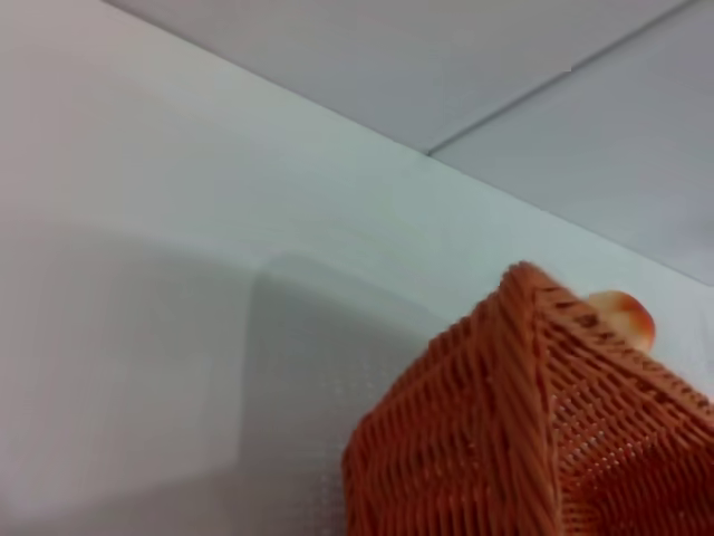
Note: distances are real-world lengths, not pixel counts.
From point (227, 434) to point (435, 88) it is 21.9 centimeters.
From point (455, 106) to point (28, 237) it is 24.3 centimeters.
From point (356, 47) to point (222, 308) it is 15.1 centimeters.
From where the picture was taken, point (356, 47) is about 33.7 centimeters away.
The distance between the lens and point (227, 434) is 25.4 centimeters.
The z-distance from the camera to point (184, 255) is 27.3 centimeters.
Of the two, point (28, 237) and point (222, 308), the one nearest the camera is point (28, 237).
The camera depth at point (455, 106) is 38.7 centimeters.
